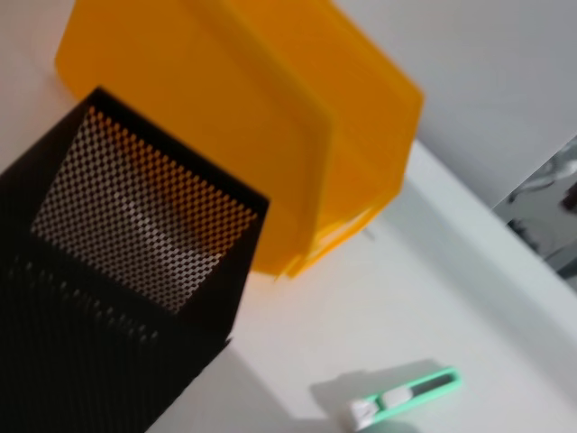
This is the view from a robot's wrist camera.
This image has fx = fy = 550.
<question>For this image, determine the depth of the spot at pixel (35, 317). Report lengths in m. Leave out the unit.</question>
<answer>0.148</answer>
<question>For this image, determine the depth of the spot at pixel (498, 404). Report lengths in m. Leave out the unit.</question>
<answer>0.402</answer>
<question>For this image, determine the depth of the spot at pixel (482, 342). Report lengths in m. Leave out the unit.</question>
<answer>0.449</answer>
<question>For this image, determine the depth of the spot at pixel (249, 110). Report lengths in m. Leave out the unit.</question>
<answer>0.279</answer>
